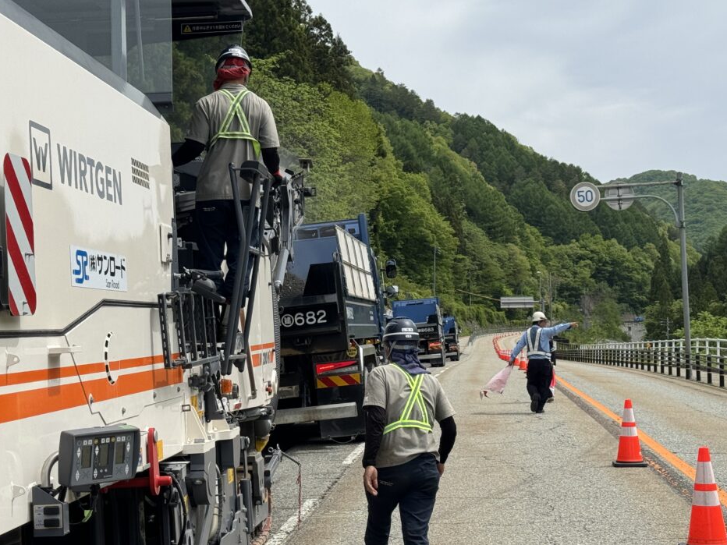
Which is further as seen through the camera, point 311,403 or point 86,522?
point 311,403

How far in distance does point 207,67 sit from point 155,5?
1.74 meters

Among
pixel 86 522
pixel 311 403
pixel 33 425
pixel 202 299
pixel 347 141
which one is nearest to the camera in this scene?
pixel 33 425

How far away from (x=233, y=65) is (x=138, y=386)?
8.13 feet

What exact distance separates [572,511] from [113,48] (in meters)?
6.49

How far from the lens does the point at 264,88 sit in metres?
50.1

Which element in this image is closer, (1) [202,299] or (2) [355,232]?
(1) [202,299]

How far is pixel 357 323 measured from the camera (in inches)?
627

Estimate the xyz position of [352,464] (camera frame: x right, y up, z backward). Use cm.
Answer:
(-14, -237, -1329)

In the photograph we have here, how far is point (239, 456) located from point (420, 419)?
1166 mm

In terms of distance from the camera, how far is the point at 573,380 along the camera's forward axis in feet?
109

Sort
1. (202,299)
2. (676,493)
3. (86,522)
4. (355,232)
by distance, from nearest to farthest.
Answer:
1. (86,522)
2. (202,299)
3. (676,493)
4. (355,232)

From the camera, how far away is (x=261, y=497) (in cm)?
727

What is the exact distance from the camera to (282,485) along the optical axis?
468 inches

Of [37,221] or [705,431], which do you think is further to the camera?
[705,431]

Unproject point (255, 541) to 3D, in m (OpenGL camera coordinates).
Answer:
(-0.85, -2.11, -8.44)

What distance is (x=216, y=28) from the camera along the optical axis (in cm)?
702

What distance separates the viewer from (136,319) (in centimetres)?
458

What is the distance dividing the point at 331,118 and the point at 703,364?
94.4 ft

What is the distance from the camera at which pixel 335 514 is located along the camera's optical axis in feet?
32.2

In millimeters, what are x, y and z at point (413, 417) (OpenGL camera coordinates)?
(305, -879, -6535)

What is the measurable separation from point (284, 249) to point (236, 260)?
6.24 feet

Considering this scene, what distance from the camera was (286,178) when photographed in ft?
23.1
